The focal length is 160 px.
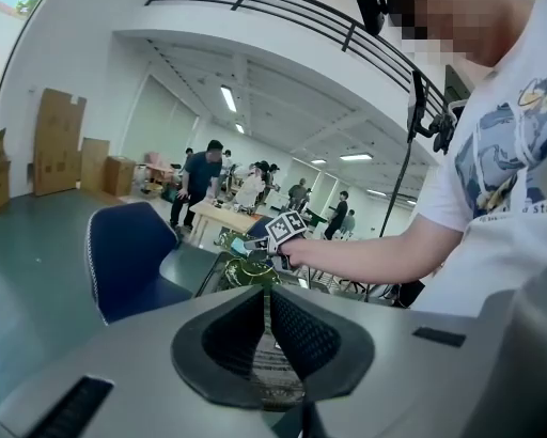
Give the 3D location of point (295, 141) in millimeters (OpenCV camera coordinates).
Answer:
(646, -2222, 4323)

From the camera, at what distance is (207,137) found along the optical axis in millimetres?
4557

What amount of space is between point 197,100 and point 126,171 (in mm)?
3493

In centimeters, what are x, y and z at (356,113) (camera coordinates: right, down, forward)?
(130.7, -160.9, 206.9)

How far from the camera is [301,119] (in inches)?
129.28

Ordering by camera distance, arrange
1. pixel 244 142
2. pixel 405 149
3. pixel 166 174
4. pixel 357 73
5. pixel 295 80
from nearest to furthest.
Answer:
pixel 357 73
pixel 295 80
pixel 405 149
pixel 166 174
pixel 244 142

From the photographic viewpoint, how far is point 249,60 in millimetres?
1735

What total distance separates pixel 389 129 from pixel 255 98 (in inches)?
109.82

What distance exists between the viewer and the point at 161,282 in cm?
68.7

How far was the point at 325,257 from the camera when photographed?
38.6cm

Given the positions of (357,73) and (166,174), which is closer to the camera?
(357,73)

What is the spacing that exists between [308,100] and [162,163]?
315.4 centimetres

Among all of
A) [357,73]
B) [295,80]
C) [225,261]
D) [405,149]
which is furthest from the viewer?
[405,149]

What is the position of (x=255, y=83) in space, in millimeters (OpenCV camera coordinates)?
(-304, -2481, 2390)

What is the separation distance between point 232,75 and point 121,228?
3290mm

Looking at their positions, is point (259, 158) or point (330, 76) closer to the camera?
point (330, 76)

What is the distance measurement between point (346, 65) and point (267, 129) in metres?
3.290

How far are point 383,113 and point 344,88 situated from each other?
0.586 meters

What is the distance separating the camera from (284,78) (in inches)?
77.48

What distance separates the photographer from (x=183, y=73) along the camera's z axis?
254.5 cm

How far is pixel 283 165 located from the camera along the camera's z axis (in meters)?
4.888

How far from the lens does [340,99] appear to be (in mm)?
1982

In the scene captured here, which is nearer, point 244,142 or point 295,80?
point 295,80
